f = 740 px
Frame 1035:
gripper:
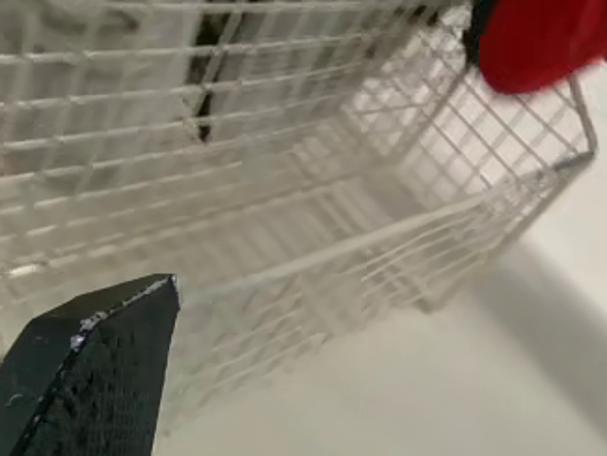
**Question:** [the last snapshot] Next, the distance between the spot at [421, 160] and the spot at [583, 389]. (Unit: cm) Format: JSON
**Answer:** {"estimate_cm": 15.5}

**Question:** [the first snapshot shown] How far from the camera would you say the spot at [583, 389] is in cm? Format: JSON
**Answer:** {"estimate_cm": 34.5}

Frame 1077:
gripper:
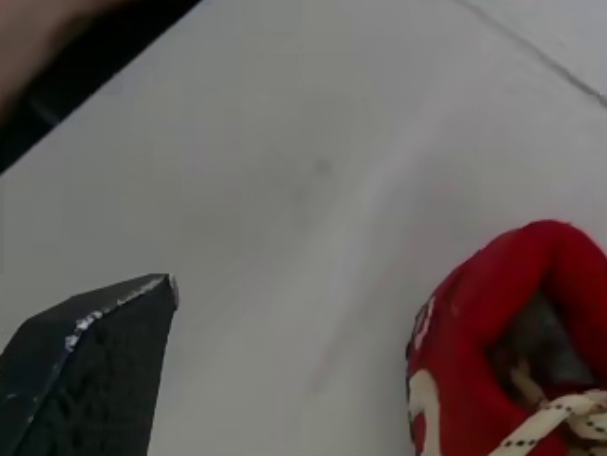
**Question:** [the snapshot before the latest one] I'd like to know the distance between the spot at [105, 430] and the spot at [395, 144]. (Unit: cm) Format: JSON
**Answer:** {"estimate_cm": 35.4}

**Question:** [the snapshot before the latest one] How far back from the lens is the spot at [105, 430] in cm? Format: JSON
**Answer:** {"estimate_cm": 7.6}

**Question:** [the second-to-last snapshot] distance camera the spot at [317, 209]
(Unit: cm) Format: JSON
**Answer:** {"estimate_cm": 36.7}

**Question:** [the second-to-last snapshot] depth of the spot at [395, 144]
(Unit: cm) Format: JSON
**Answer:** {"estimate_cm": 41.5}

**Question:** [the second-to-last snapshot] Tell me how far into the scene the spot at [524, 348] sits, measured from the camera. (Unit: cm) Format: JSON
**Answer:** {"estimate_cm": 34.4}

